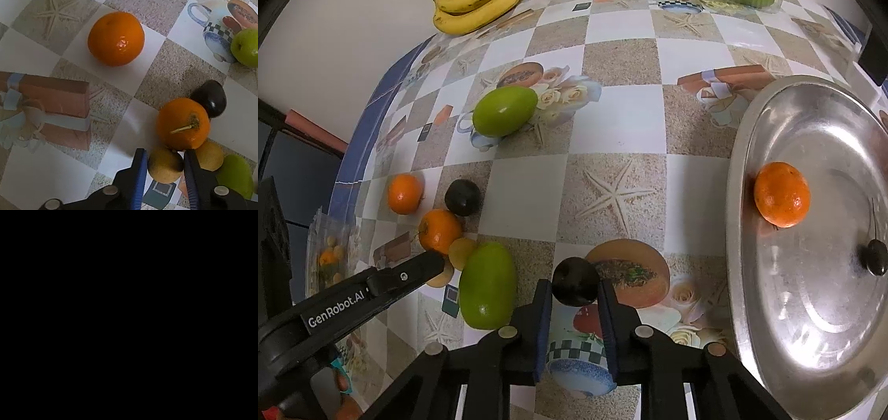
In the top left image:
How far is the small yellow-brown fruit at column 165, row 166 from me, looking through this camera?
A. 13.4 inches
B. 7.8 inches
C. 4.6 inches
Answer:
C. 4.6 inches
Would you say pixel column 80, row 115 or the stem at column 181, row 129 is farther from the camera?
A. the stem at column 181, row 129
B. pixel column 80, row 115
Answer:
B. pixel column 80, row 115
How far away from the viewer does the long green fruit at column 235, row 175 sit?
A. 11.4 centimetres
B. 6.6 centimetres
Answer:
A. 11.4 centimetres
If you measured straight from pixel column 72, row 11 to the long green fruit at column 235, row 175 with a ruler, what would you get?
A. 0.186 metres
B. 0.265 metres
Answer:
A. 0.186 metres
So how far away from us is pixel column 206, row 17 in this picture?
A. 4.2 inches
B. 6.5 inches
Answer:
B. 6.5 inches
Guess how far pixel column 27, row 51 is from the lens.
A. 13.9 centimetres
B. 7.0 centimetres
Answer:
A. 13.9 centimetres
